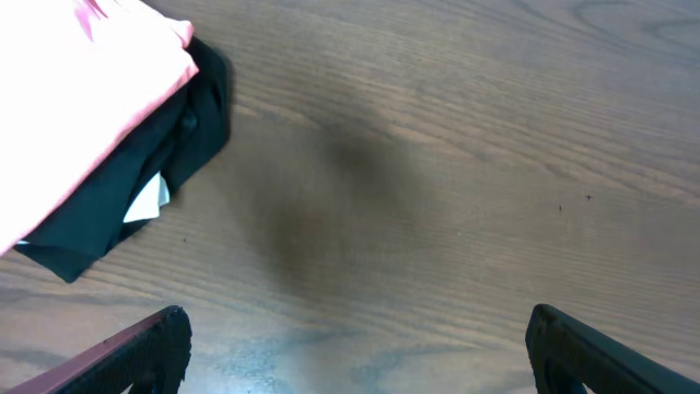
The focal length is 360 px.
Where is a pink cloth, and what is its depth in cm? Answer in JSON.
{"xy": [95, 64], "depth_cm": 21.5}
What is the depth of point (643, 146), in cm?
40.5
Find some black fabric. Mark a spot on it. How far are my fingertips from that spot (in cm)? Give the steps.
Where the fingertips would meet: at (349, 323), depth ≈ 9.5 cm
Black fabric: at (178, 138), depth ≈ 28.5 cm
Ahead = object depth − fingertip depth = 28.5 − 9.5 = 19.0 cm
Right of the fingertips ≈ -14.0 cm
Down from the fingertips ≈ -8.2 cm
Distance = √(ahead² + right² + down²) = √(19.0² + (-14.0)² + (-8.2)²) = 25.0 cm
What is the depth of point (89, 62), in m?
0.21
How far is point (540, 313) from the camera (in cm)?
9.0
